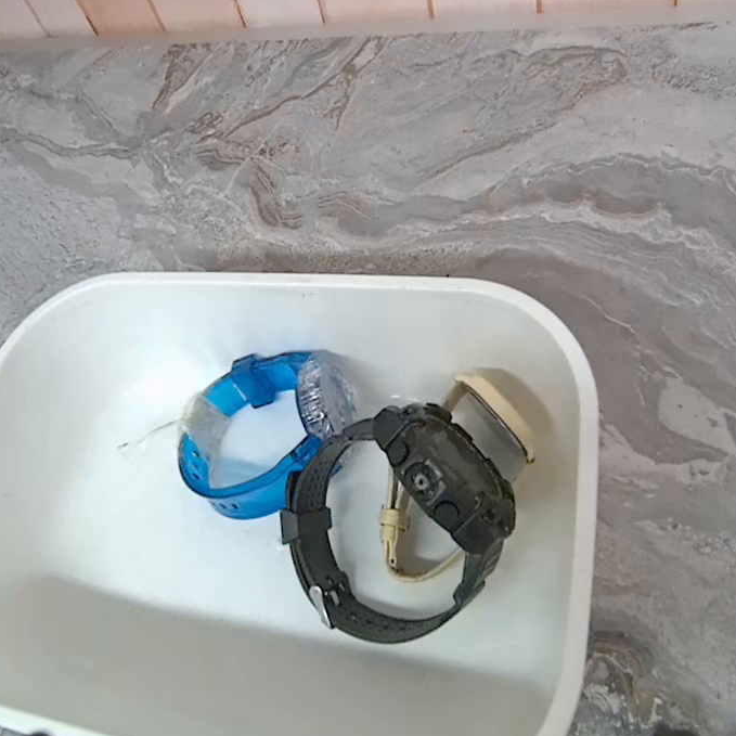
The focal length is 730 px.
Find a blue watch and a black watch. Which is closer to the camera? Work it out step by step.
Blue watch: at (257, 381), depth: about 32.2 cm
Black watch: at (444, 470), depth: about 23.4 cm
Depths: 23.4 < 32.2
Answer: black watch
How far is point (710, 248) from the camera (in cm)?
32.1
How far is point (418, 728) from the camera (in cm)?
24.7
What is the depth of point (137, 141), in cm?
47.3
